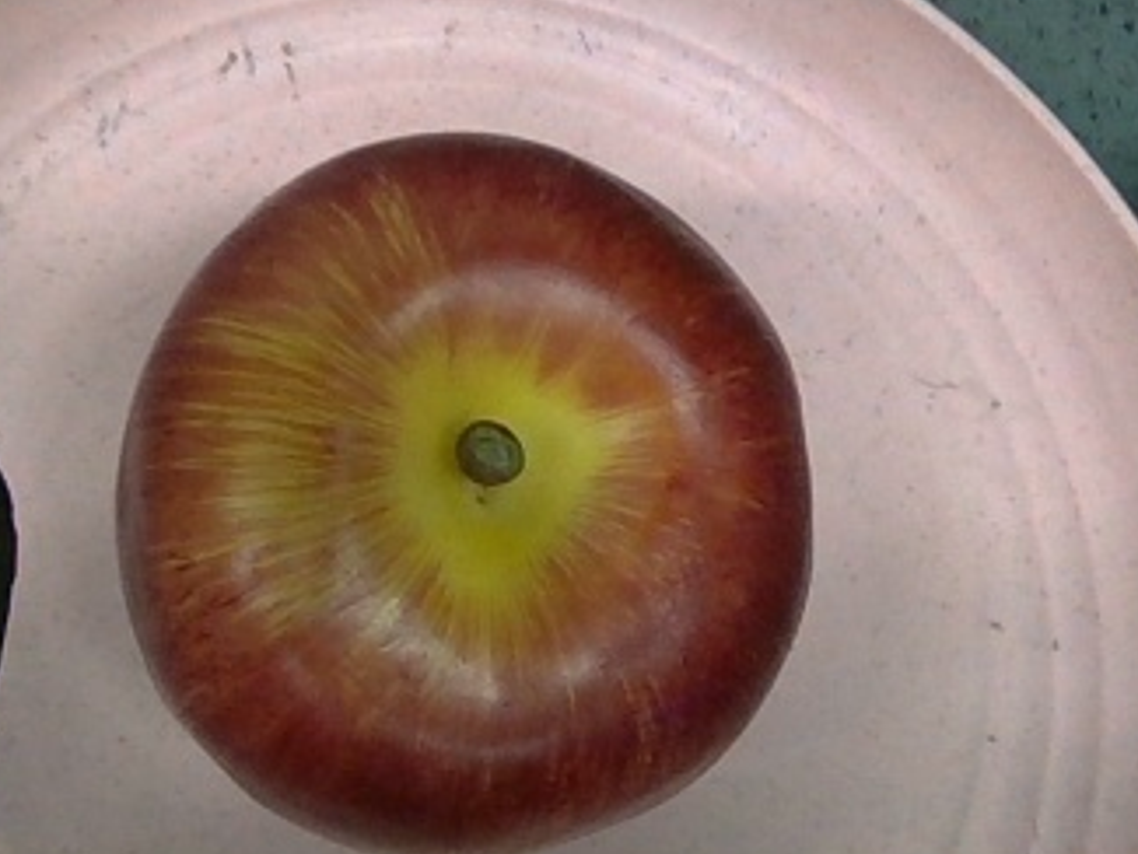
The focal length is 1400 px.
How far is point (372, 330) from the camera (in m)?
0.140
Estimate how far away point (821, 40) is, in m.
0.231
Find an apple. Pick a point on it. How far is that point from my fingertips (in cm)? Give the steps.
Where the fingertips would meet: pixel (595, 506), depth ≈ 10.2 cm
Apple: pixel (467, 519), depth ≈ 13.8 cm
Forward = object depth - fingertip depth = 13.8 - 10.2 = 3.6 cm
Right of the fingertips ≈ -0.9 cm
Down from the fingertips ≈ 0.8 cm
Distance = √(forward² + right² + down²) = √(3.6² + (-0.9)² + 0.8²) = 3.8 cm
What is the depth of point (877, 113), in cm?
23.0
